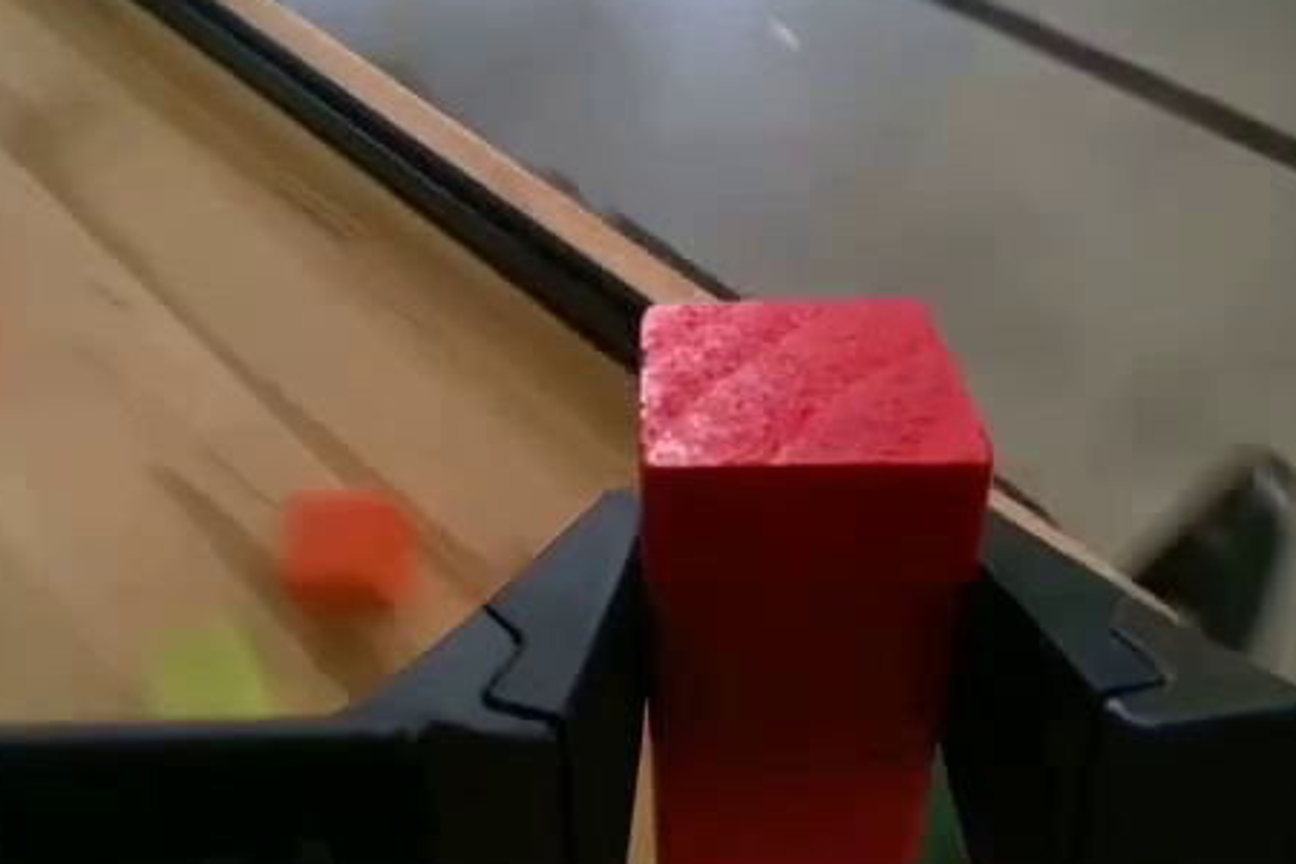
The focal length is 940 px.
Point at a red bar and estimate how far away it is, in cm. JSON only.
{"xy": [816, 447], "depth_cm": 7.9}
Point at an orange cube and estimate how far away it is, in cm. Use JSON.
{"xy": [347, 545], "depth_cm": 28.2}
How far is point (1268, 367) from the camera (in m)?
1.189
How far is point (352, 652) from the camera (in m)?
0.297
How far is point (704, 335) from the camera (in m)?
0.094
